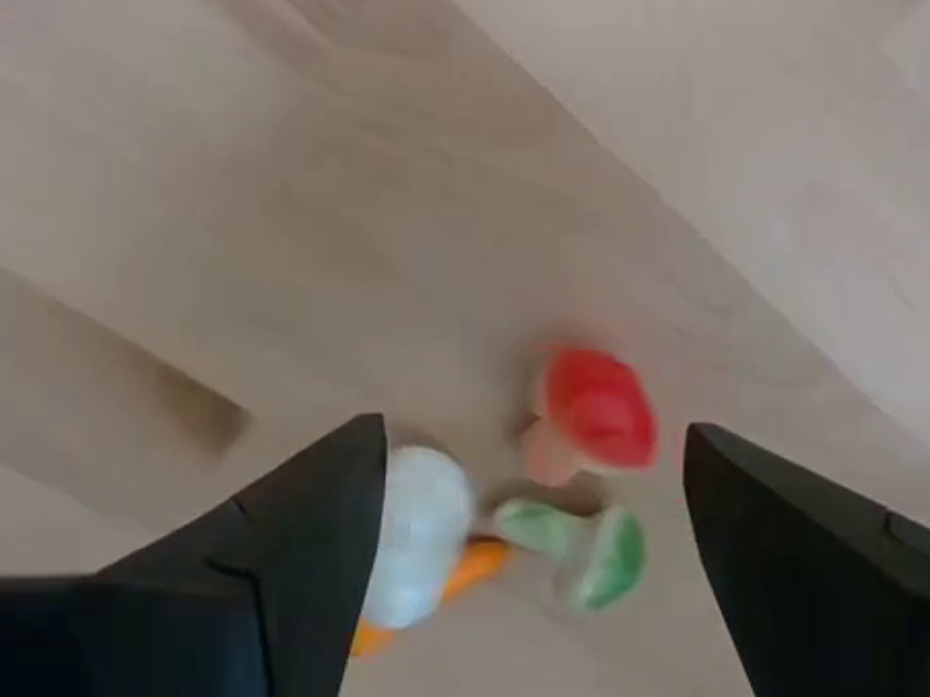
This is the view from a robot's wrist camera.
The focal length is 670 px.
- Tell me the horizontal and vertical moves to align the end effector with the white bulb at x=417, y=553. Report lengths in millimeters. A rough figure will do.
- 23 mm to the left and 39 mm down
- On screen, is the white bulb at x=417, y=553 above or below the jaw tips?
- Below
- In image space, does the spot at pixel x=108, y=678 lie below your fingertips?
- Yes
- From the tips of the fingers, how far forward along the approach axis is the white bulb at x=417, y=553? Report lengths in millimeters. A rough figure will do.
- About 21 mm
